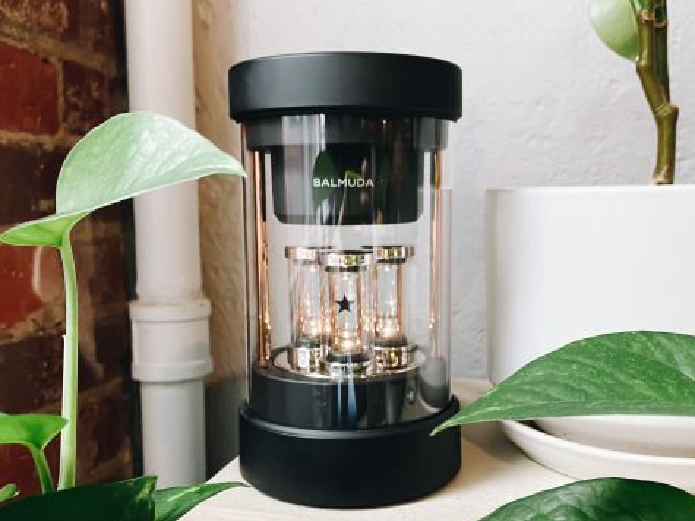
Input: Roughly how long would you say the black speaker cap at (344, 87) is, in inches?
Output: About 4.4 in.
